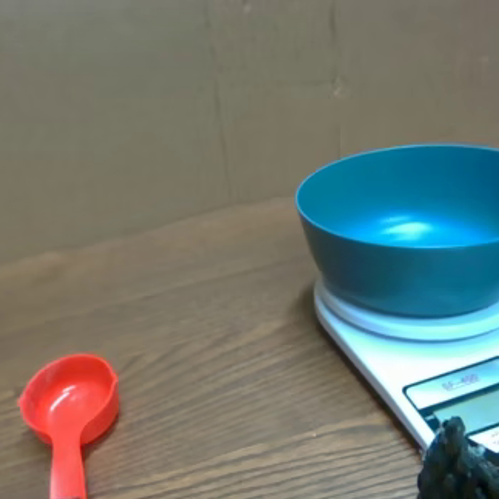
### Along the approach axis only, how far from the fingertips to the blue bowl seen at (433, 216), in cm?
roughly 31.0 cm

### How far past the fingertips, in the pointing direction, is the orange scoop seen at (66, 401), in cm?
roughly 20.4 cm

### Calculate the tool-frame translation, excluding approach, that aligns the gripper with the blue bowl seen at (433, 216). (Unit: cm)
19.1 cm to the right, 5.9 cm down

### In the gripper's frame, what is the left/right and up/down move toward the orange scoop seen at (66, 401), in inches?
3.5 in to the left, 6.2 in down

